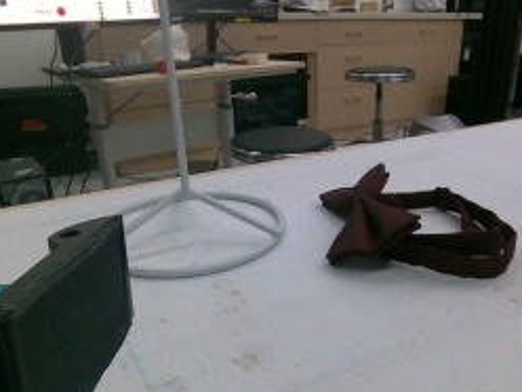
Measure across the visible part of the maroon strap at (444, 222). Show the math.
True size ≈ 12.0 cm
Opposite edges: (338, 213), (512, 229)
Size in pixels = √((512 - 338)² + (229 - 213)²) = 175 px
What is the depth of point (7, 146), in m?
2.444
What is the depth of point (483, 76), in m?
1.509
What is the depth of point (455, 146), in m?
0.534
